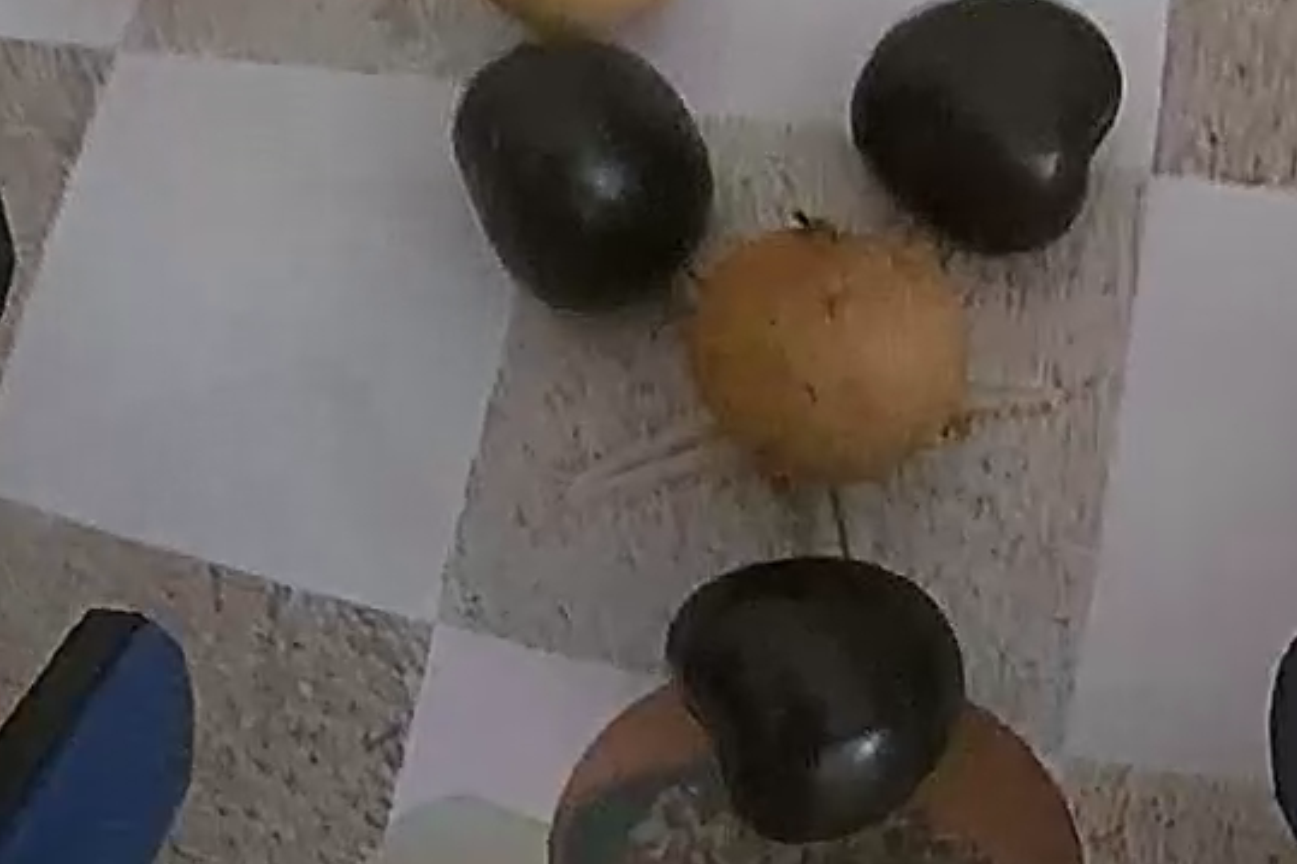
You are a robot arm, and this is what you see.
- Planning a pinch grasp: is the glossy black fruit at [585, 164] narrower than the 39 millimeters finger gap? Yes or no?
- yes
